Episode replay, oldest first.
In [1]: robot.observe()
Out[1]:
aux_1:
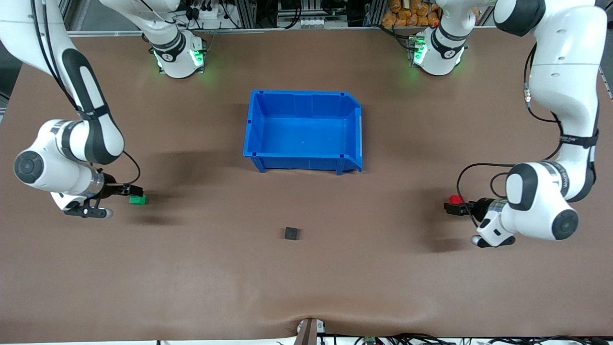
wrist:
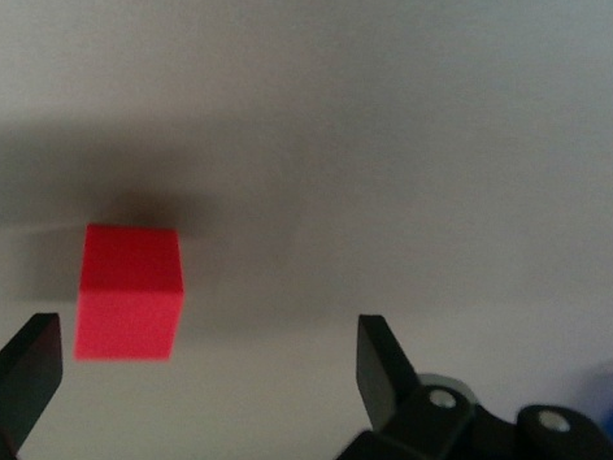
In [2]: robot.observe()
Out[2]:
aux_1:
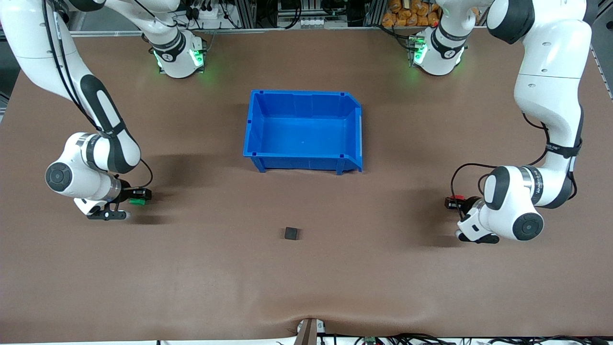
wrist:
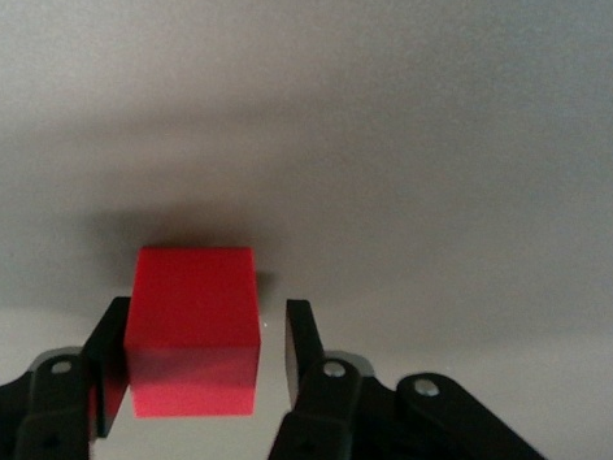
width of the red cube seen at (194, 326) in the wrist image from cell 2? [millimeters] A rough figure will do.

34mm.

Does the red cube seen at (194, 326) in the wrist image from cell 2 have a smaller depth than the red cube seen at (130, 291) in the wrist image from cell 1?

Yep.

